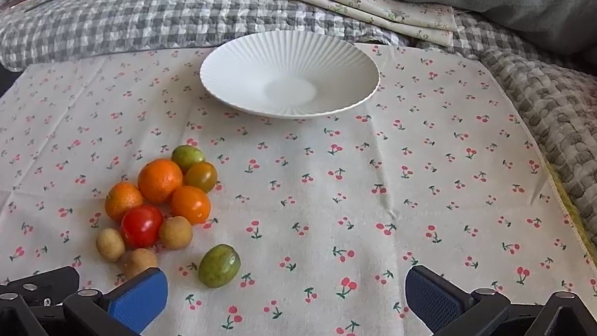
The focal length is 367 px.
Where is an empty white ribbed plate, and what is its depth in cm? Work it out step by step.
Location: (290, 81)
Edge pixels: (199, 72), (380, 77)
Size in pixels = √((380 − 199)² + (77 − 72)²) = 181 px
Actual size ≈ 21.9 cm
Distance from the camera = focal length × actual size ÷ size in pixels = 367 × 21.9 ÷ 181 = 44.4 cm
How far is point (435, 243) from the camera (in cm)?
30.0
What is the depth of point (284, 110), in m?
0.417
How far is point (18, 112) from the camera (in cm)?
45.0
